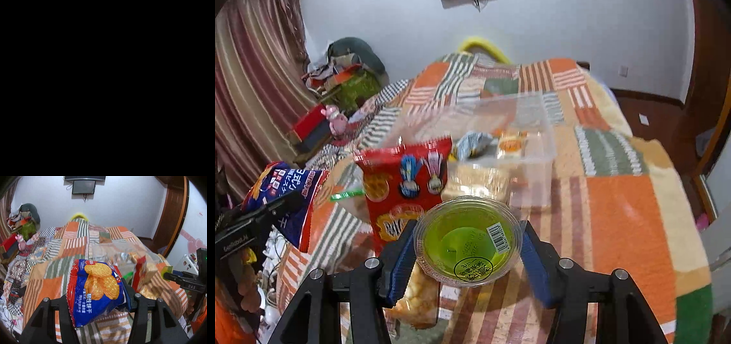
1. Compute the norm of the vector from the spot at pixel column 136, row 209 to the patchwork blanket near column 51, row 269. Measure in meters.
1.940 meters
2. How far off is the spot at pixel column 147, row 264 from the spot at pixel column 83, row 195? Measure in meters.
1.533 meters
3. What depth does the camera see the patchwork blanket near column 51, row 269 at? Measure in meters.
0.304 meters
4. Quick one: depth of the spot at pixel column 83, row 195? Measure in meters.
1.062 meters
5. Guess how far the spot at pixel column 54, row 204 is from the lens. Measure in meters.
0.997 meters
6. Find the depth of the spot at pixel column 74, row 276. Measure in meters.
0.078 meters
